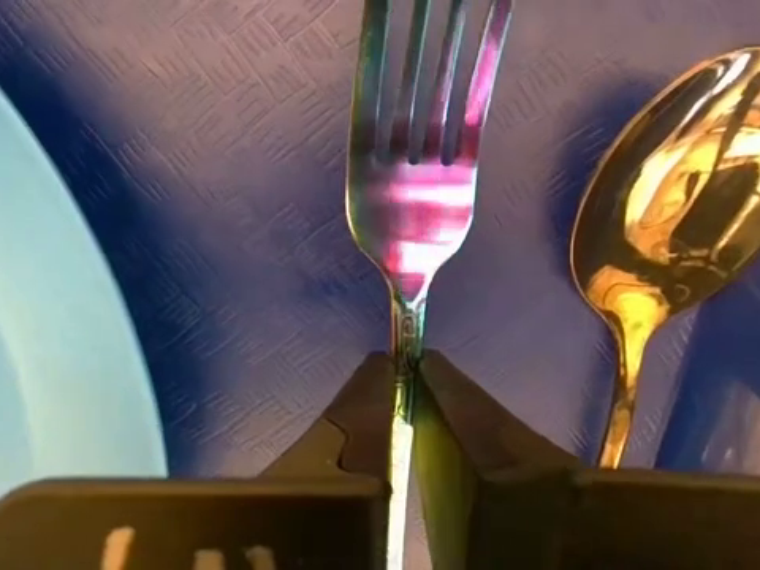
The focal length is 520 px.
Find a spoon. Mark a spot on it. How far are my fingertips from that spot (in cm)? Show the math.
Where the fingertips would meet: at (388, 378), depth ≈ 10.9 cm
Spoon: at (692, 184), depth ≈ 9.0 cm
Ahead = object depth − fingertip depth = 9.0 − 10.9 = -1.9 cm
Right of the fingertips ≈ 5.1 cm
Down from the fingertips ≈ -3.7 cm
Total distance = √(ahead² + right² + down²) = √((-1.9)² + 5.1² + (-3.7)²) = 6.6 cm
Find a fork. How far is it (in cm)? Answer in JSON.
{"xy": [410, 176], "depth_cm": 8.9}
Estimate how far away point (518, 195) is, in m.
0.11
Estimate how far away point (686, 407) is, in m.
0.13
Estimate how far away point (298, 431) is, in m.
0.12
